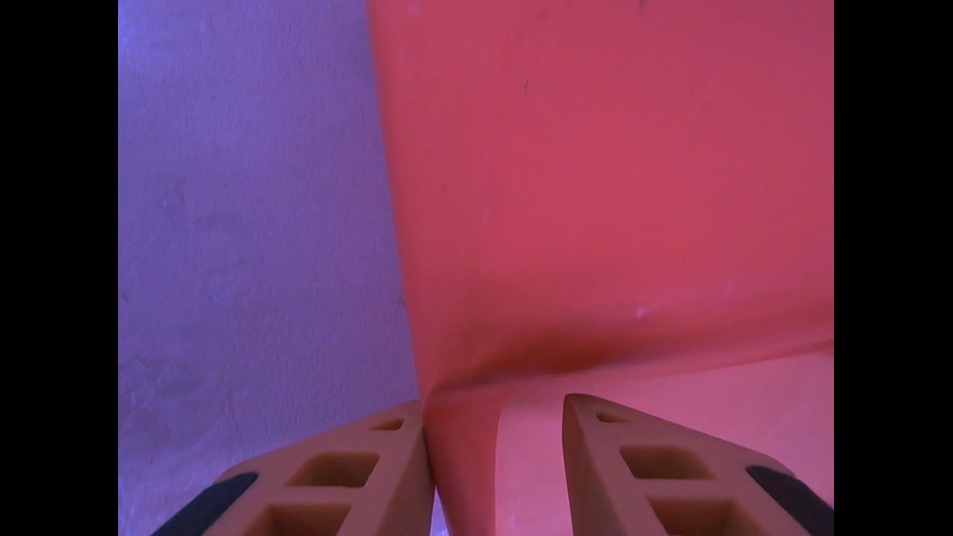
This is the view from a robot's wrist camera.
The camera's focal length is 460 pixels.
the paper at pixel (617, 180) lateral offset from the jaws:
3.5 centimetres to the right
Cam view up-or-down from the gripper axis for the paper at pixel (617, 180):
up
